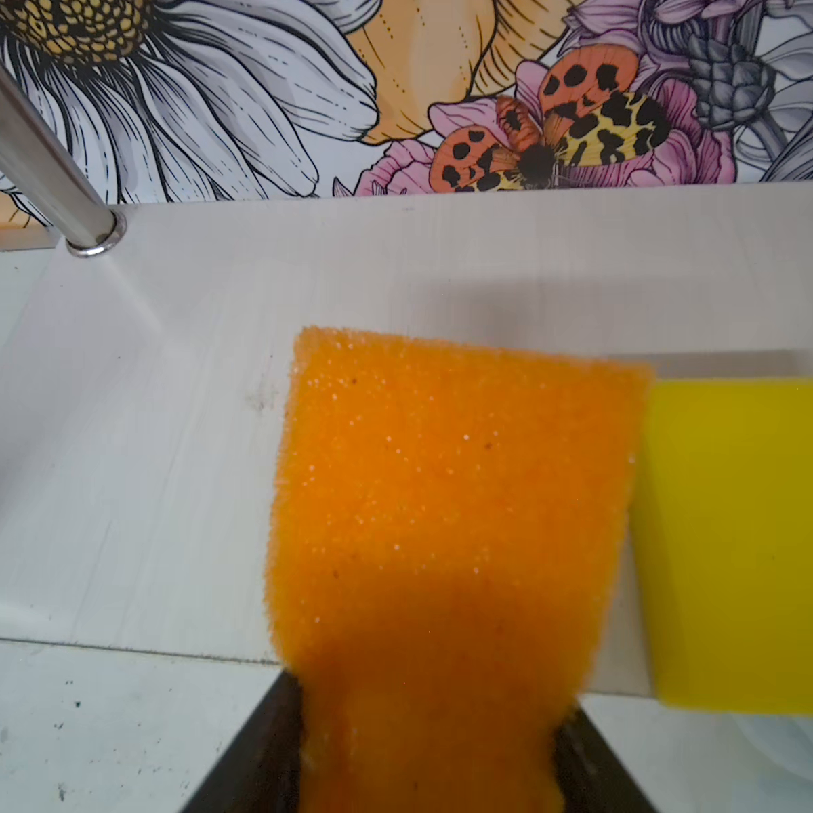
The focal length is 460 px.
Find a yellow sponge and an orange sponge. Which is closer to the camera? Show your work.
Yellow sponge: pixel (810, 602), depth: about 11.9 cm
Orange sponge: pixel (453, 478), depth: about 8.3 cm
Compare the depths: 8.3 < 11.9
Closer to the camera: orange sponge
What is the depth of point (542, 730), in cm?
7.7
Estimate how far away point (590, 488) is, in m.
0.081
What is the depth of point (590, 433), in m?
0.082
